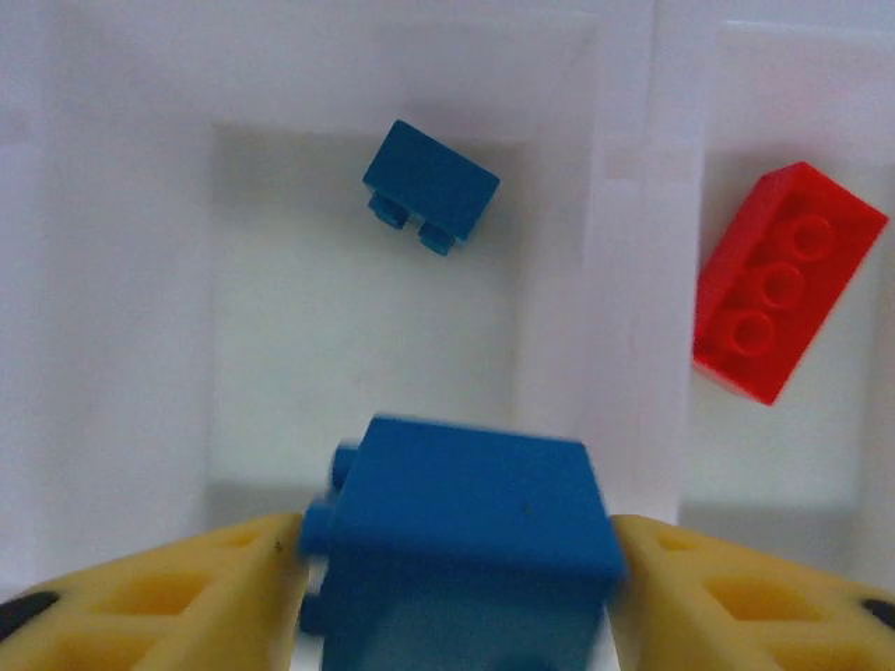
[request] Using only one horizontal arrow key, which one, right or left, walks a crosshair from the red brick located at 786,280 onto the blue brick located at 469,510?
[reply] left
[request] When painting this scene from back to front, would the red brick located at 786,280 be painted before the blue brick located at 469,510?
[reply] yes
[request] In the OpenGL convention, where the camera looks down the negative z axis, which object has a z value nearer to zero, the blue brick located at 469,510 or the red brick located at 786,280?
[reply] the blue brick
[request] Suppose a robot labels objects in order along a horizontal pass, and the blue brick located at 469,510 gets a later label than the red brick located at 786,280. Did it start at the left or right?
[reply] right
